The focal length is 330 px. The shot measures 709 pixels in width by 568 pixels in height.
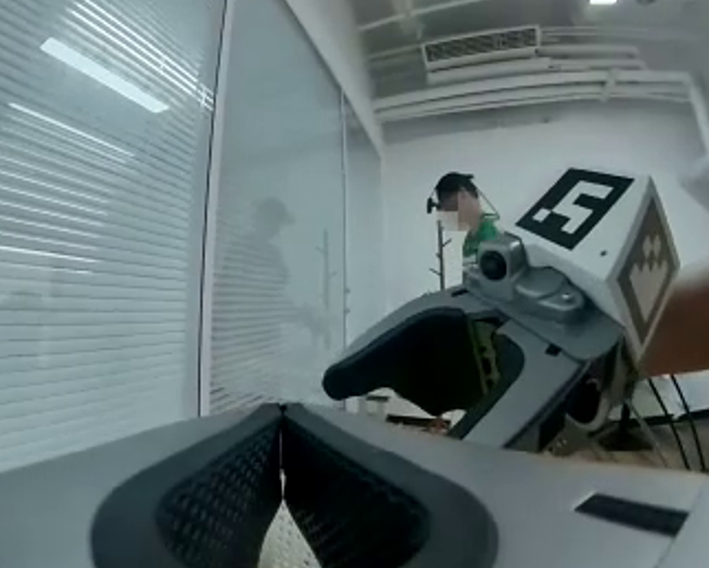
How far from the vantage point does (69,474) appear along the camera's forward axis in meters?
0.05

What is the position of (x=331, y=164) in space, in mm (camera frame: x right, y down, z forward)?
(-100, -583, 1551)

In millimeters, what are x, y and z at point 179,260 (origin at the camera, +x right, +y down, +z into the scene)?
(-367, -44, 636)

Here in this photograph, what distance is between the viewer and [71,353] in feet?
1.34

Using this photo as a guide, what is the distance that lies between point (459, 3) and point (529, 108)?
1188 mm

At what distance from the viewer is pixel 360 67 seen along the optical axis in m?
2.20

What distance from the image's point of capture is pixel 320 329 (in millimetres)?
1384

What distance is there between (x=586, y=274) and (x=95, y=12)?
77.8 centimetres

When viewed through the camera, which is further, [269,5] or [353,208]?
[353,208]

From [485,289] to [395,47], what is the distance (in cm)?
297.0

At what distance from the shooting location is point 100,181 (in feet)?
1.44

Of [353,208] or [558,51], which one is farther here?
[558,51]

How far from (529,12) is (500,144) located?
1.12 meters

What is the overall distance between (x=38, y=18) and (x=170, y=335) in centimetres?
64.4

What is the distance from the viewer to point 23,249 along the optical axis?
323mm

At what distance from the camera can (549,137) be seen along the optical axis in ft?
8.79

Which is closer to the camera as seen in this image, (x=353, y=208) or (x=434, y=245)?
(x=353, y=208)

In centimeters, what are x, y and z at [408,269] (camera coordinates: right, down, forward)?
(45.5, -11.7, 284.1)

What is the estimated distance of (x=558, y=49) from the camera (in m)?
2.16

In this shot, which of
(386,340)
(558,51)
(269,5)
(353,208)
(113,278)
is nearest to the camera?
(386,340)

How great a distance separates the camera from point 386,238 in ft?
9.40

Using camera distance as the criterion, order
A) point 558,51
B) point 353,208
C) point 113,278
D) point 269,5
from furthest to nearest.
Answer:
point 558,51 > point 353,208 > point 269,5 > point 113,278

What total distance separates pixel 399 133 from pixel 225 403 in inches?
111.38
